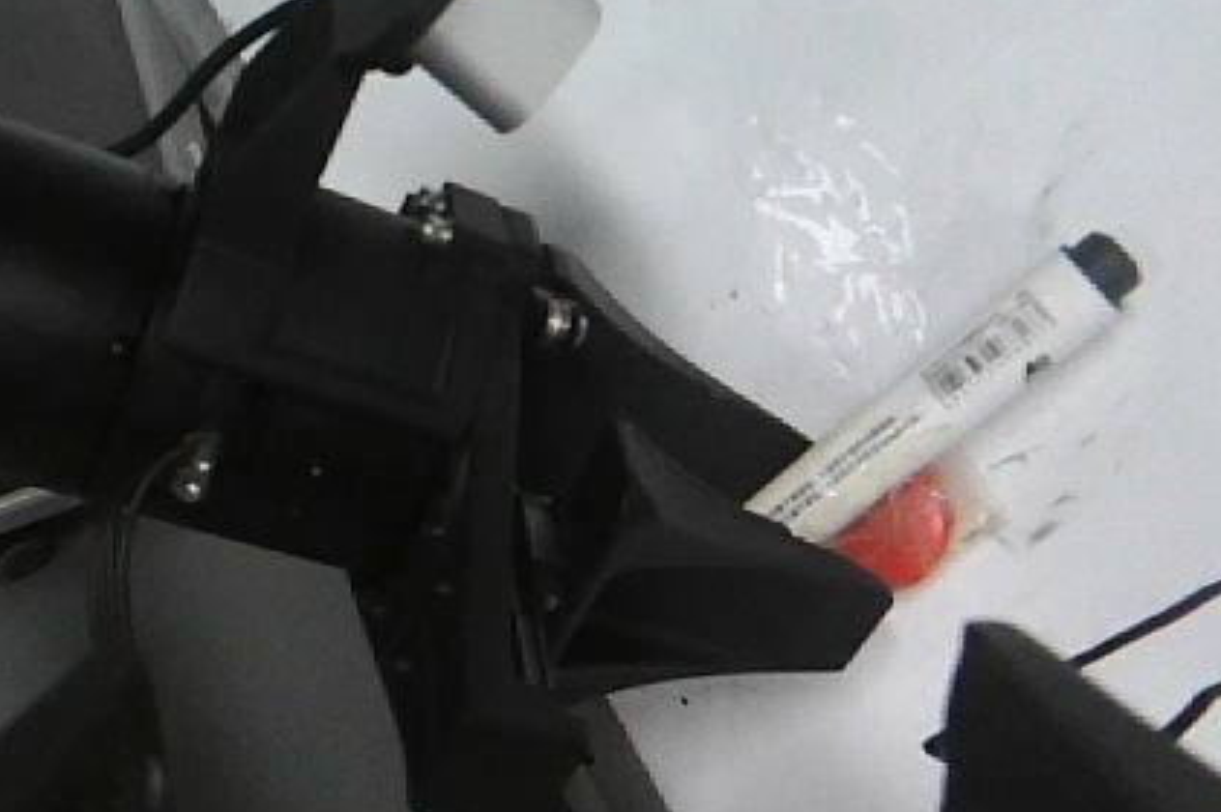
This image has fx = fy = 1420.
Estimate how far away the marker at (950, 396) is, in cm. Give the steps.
True size ≈ 1.5 cm
Edge pixels: (926, 366), (975, 427)
Apparent size = √((975 - 926)² + (427 - 366)²) = 78 px
Depth = focal length × true size / apparent size = 1420 × 1.5 / 78 = 27.3 cm
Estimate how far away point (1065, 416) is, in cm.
27.4
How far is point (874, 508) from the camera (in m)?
0.28
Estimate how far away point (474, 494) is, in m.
0.21
